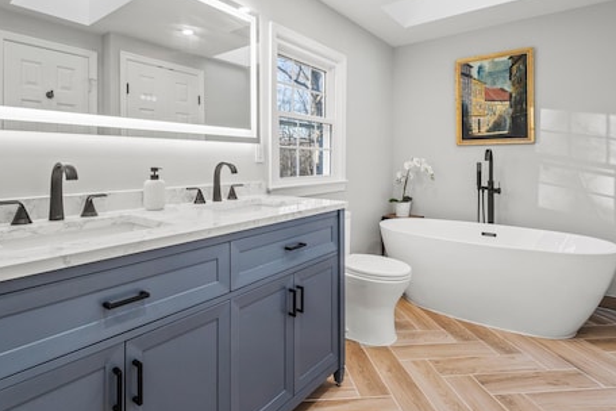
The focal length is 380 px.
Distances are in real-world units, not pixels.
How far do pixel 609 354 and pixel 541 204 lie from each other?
134 cm

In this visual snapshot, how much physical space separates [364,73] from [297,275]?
97.8 inches

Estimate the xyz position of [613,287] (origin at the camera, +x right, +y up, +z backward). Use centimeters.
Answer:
(237, -62, -332)

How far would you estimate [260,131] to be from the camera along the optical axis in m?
2.36

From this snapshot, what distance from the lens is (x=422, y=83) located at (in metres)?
4.03

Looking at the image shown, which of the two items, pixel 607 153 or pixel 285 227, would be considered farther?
pixel 607 153

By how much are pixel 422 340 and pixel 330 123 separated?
175cm

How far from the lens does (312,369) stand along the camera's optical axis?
1891 mm

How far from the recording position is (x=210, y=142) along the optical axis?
2.04 metres

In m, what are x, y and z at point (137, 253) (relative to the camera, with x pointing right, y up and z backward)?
(-0.48, -0.13, -1.03)

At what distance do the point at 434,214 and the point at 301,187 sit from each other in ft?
6.22

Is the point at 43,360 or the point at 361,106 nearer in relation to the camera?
the point at 43,360

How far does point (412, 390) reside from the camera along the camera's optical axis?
85.1 inches

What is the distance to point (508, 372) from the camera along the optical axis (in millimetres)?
2365

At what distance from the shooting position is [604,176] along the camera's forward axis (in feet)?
10.8

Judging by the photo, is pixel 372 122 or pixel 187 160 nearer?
pixel 187 160

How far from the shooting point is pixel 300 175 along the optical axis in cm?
302

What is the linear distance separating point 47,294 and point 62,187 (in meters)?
0.69

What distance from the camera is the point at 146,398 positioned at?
3.63ft

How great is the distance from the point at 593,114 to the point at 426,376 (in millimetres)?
2589

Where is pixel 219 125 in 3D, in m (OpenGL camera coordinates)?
(-0.50, 0.46, -2.08)

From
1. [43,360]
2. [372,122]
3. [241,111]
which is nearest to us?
[43,360]

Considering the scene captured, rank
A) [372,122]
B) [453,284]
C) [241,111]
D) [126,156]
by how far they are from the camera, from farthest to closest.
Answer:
[372,122], [453,284], [241,111], [126,156]
